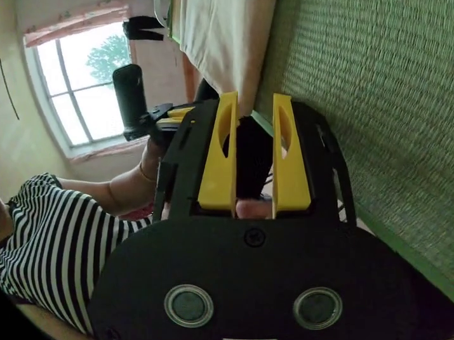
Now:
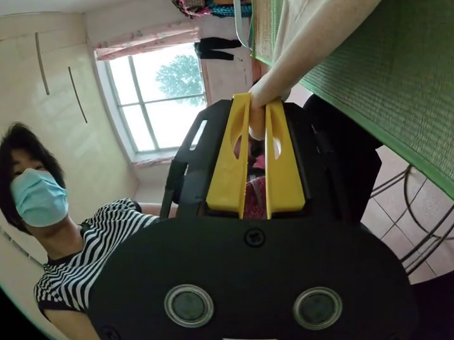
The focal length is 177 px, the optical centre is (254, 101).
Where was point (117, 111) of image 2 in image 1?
[47, 103]
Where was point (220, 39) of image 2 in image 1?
[149, 17]
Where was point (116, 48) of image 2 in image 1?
[44, 32]
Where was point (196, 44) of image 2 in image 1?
[125, 24]
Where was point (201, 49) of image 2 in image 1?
[130, 29]
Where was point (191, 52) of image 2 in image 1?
[121, 33]
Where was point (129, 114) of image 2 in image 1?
[59, 105]
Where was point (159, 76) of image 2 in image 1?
[89, 60]
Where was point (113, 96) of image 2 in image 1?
[43, 87]
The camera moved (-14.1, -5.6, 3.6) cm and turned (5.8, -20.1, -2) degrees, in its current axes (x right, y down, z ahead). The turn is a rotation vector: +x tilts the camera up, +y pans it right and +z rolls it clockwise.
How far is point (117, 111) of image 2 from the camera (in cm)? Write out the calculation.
Same point in image 1: (47, 103)
Lens distortion: too large to triangulate
Depth by eye ≈ 409.6 cm
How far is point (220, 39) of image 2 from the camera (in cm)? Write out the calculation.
Same point in image 1: (149, 17)
Lens distortion: too large to triangulate
Depth by eye ≈ 378.7 cm
